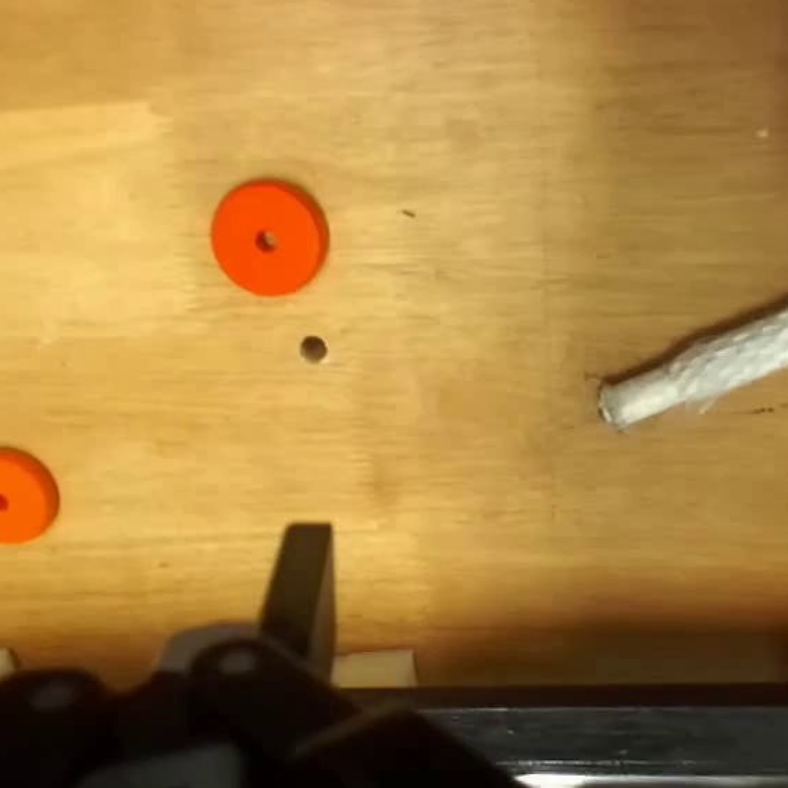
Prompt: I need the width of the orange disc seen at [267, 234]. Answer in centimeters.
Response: 3.8 cm

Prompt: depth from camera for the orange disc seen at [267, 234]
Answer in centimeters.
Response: 33.3 cm

